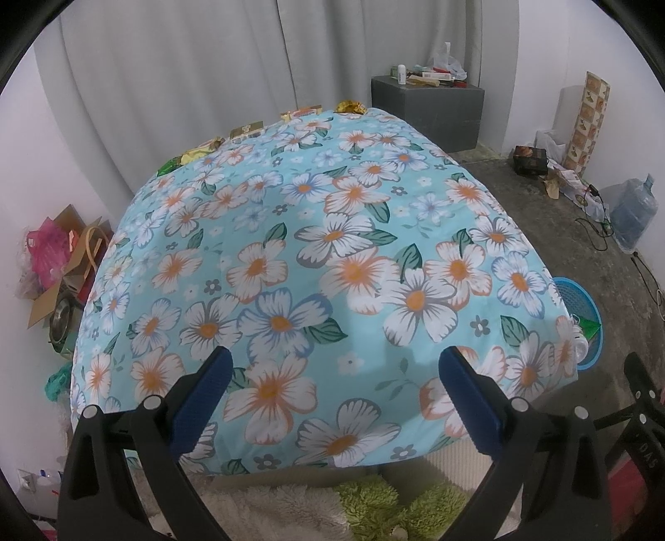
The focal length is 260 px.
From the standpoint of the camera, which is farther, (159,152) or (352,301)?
(159,152)

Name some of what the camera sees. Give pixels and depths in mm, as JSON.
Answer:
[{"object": "floral cloth", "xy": [316, 258], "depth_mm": 215}]

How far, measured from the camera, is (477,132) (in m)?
1.070

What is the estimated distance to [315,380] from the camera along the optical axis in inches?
6.02

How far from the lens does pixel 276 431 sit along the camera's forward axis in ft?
0.437

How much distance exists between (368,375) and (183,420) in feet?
0.376

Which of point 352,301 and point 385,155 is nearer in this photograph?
point 352,301

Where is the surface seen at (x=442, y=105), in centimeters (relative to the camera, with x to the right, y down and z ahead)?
(50.6, -79.8, 89.7)

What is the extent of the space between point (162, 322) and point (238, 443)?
0.135 m

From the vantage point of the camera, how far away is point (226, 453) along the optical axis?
0.417 feet

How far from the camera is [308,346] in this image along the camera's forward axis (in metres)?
0.170

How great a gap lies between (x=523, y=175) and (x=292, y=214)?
4.540 ft

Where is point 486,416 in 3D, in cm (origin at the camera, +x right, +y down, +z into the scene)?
(4.9, 4.3, 6.2)

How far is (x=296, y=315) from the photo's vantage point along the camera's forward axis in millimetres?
186

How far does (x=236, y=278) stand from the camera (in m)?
0.215

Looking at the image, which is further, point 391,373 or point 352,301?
point 352,301

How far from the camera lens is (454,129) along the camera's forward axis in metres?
1.020

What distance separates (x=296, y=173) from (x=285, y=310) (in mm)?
195
